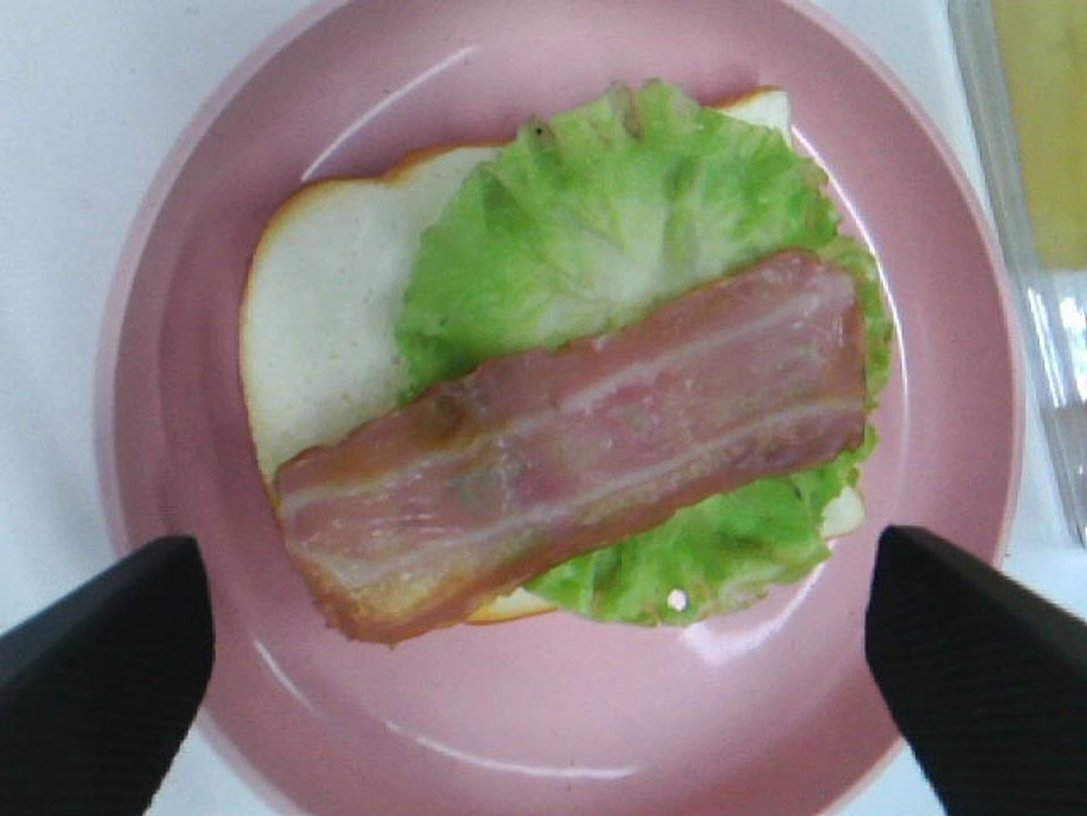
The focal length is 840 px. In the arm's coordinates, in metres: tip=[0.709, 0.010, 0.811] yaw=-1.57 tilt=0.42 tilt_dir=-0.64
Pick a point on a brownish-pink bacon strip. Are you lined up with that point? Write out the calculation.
Brownish-pink bacon strip: at (527, 463)
Where the gripper would land: (475, 523)
Offset right in the image ≈ 0.010 m
Offset up in the image ≈ 0.012 m
Image right, in the arm's axes = (cos(yaw), sin(yaw)) = (cos(-1.57), sin(-1.57)) = (0.001, -1.000)
Image up, in the arm's axes = (-sin(yaw), cos(yaw)) = (1.000, 0.001)
Move = offset right × image right + offset up × image up = 0.010 × (0.001, -1.000) + 0.012 × (1.000, 0.001) = (0.012, -0.010) m
Target = tip + move = (0.709, 0.010) + (0.012, -0.010) = (0.721, 0.000) m
Length of the move = √(0.012² + (-0.010)²) = 0.016 m
Lined up (within 0.02 m)? 0.016 < 0.02, so yes
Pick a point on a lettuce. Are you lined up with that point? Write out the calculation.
Lettuce: at (639, 196)
Where the gripper would land: (475, 523)
Offset right in the image ≈ 0.037 m
Offset up in the image ≈ 0.068 m
Image right, in the arm's axes = (cos(yaw), sin(yaw)) = (cos(-1.57), sin(-1.57)) = (0.001, -1.000)
Image up, in the arm's axes = (-sin(yaw), cos(yaw)) = (1.000, 0.001)
Move = offset right × image right + offset up × image up = 0.037 × (0.001, -1.000) + 0.068 × (1.000, 0.001) = (0.068, -0.037) m
Target = tip + move = (0.709, 0.010) + (0.068, -0.037) = (0.777, -0.027) m
Length of the move = √(0.068² + (-0.037)²) = 0.077 m
Lined up (within 0.02 m)? 0.077 ≥ 0.02, so no
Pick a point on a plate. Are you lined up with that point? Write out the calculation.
Plate: at (749, 713)
Where the gripper would land: (475, 523)
Offset right in the image ≈ 0.077 m
Offset up in the image ≈ -0.056 m
Image right, in the arm's axes = (cos(yaw), sin(yaw)) = (cos(-1.57), sin(-1.57)) = (0.001, -1.000)
Image up, in the arm's axes = (-sin(yaw), cos(yaw)) = (1.000, 0.001)
Move = offset right × image right + offset up × image up = 0.077 × (0.001, -1.000) + (-0.056) × (1.000, 0.001) = (-0.056, -0.077) m
Target = tip + move = (0.709, 0.010) + (-0.056, -0.077) = (0.653, -0.067) m
Length of the move = √((-0.056)² + (-0.077)²) = 0.095 m
Lined up (within 0.02 m)? 0.095 ≥ 0.02, so no
